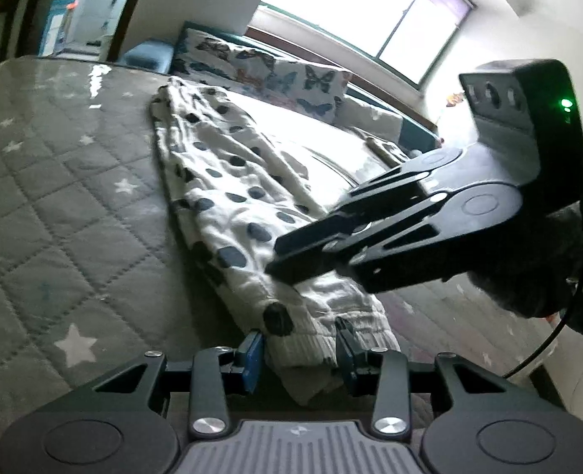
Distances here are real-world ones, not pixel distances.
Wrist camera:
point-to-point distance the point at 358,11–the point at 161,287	3.156 m
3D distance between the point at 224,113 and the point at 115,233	0.326 m
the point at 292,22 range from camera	2.237 m
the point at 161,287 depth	0.194 m
